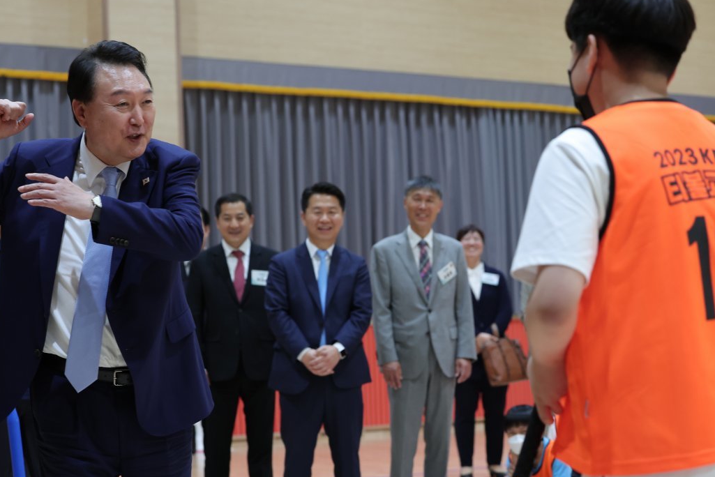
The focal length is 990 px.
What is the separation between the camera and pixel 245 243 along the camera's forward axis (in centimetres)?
642

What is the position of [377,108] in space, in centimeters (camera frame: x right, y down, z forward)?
(21, -137, 1037)

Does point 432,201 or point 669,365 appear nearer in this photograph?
point 669,365

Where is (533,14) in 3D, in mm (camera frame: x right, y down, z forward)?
(2016, -2572, 11306)

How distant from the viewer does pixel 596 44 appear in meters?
1.89

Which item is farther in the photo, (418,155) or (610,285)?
(418,155)

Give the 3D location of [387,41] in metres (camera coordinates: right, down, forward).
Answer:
(0.32, -2.09, 10.43)

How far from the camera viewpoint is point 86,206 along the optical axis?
2290mm

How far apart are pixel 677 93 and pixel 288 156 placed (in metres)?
5.09

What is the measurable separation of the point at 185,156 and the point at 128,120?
20cm

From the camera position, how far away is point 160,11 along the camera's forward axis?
29.2 ft

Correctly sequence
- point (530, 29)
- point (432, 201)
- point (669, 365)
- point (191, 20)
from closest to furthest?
1. point (669, 365)
2. point (432, 201)
3. point (191, 20)
4. point (530, 29)

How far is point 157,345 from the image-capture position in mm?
2576

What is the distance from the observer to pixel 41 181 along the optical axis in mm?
2362

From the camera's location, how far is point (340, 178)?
1013 cm

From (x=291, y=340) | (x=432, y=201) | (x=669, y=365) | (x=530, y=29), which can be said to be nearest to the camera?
(x=669, y=365)

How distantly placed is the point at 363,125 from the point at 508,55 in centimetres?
206

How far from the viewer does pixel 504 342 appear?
7533 mm

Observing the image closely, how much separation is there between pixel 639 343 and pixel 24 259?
63.4 inches

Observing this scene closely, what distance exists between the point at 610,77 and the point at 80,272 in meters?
1.46

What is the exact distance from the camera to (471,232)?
8599 millimetres

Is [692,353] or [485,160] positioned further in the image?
[485,160]

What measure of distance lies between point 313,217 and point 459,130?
5.28 meters
